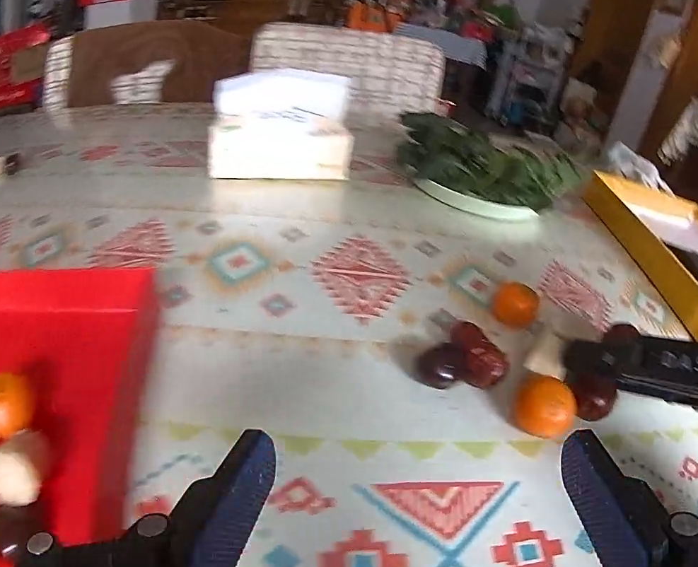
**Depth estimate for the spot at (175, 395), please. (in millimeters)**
roughly 216 millimeters

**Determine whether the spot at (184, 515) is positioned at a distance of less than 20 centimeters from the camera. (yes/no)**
yes

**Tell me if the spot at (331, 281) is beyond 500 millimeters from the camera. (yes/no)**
no

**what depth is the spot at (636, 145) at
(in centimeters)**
roughly 234.4 centimeters

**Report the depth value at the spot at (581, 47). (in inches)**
roughly 118.2 inches

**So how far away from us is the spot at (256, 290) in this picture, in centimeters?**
roughly 29.3 centimeters

